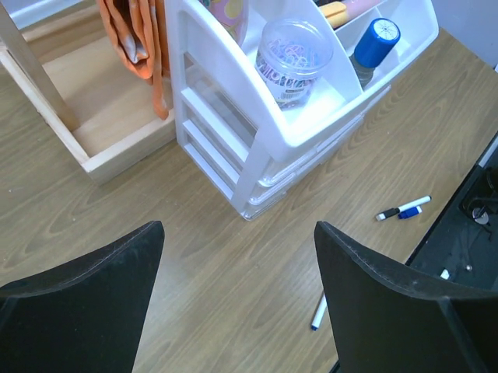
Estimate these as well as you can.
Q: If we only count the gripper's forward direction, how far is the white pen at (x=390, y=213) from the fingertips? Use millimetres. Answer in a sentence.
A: Depth-wise, along the approach, the white pen at (x=390, y=213) lies in front of the fingers by 201 millimetres.
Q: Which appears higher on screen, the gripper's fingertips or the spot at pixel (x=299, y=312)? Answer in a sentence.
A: In the shot, the gripper's fingertips appear higher than the spot at pixel (x=299, y=312).
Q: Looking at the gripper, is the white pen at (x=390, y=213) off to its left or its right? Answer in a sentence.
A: Compared with the jaws, the white pen at (x=390, y=213) is off to the right.
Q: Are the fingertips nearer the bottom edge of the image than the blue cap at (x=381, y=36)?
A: Yes.
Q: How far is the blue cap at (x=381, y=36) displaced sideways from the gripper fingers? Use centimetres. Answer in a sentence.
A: To be in line with the blue cap at (x=381, y=36), the fingertips should slide 11.2 centimetres right.
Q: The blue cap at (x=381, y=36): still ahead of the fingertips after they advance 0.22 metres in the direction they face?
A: No
